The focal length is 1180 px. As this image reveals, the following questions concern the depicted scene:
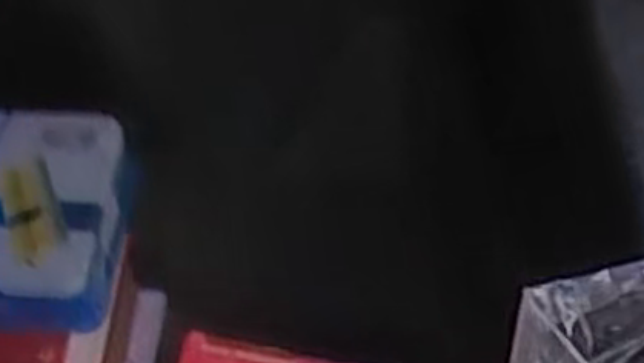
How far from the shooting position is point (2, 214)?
1.911 feet

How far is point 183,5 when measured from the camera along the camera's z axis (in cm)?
81.7

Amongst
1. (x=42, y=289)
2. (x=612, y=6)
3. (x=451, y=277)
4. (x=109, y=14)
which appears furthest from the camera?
(x=451, y=277)

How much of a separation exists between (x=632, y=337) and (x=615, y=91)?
373 millimetres

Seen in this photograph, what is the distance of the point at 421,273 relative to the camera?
2.823 feet

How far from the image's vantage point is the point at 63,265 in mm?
566

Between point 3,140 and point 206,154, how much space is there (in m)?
0.250

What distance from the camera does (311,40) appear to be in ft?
2.824

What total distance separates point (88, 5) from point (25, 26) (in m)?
0.043

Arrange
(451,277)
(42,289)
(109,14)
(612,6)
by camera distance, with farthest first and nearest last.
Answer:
(451,277) > (109,14) > (612,6) > (42,289)

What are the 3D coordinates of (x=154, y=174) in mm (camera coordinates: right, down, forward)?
(-116, -5, 824)

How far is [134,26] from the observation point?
0.792m

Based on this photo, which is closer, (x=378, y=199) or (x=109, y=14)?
(x=109, y=14)

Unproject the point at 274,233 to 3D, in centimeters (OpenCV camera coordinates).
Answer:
(-3.4, 3.7, 84.3)

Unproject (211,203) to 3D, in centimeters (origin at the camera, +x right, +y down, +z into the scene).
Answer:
(-7.7, 1.6, 83.4)

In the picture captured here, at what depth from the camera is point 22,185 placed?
59.0 centimetres

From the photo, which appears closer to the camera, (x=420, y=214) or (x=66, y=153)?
(x=66, y=153)

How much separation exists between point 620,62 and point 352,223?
0.286 meters

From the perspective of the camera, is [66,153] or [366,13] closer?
[66,153]

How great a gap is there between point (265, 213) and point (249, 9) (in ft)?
0.475

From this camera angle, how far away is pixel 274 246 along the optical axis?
2.758ft

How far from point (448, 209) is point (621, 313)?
0.619m

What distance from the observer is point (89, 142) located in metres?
0.608
